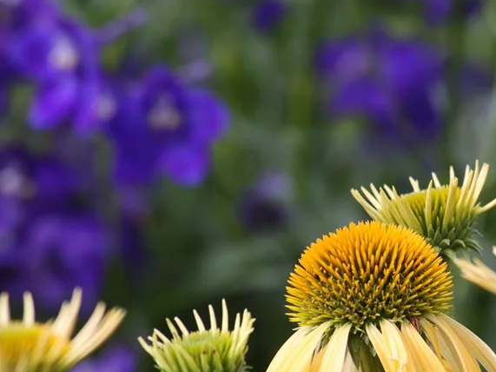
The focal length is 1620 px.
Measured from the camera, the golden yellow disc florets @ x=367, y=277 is 14.2 inches away.
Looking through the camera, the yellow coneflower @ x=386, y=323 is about 13.9 inches away.
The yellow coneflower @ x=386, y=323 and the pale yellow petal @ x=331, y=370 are 0.6 inches apart.
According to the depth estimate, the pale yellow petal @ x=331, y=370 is 13.7 inches from the camera.
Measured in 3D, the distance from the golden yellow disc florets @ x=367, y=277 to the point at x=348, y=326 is 0.5 inches.
